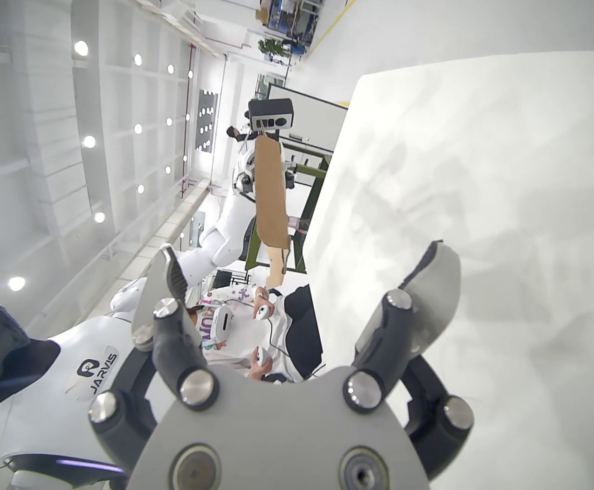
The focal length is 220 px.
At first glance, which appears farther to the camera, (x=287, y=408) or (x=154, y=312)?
(x=154, y=312)

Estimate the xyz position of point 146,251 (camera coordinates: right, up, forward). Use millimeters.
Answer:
(-3968, -510, 5937)

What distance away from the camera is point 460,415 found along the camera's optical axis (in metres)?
0.06

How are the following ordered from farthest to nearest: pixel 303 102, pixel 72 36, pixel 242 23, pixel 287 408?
pixel 242 23 > pixel 72 36 > pixel 303 102 > pixel 287 408

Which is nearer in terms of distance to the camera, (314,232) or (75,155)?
(314,232)

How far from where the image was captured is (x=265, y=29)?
16.170 feet

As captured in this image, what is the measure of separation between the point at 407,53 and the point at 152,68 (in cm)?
644.2

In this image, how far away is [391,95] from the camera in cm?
41.4

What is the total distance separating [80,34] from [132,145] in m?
2.41

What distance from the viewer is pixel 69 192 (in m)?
4.19

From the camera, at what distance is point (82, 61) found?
361.3 cm

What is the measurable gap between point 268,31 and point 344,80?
12.989ft

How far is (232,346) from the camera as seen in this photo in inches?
37.22

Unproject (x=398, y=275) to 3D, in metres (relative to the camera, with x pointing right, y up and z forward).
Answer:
(0.157, -0.064, 0.322)

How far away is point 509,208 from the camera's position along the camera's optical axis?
0.613 ft

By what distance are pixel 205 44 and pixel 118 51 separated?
249.5 cm

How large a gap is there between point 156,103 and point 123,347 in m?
7.42

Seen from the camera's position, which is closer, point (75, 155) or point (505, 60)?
point (505, 60)

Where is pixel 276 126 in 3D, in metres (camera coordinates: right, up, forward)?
(-0.025, 0.167, 0.347)

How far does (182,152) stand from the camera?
293.25 inches

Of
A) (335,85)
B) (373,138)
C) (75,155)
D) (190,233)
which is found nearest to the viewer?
(373,138)

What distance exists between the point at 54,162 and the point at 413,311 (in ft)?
19.37

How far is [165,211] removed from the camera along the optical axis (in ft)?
22.40
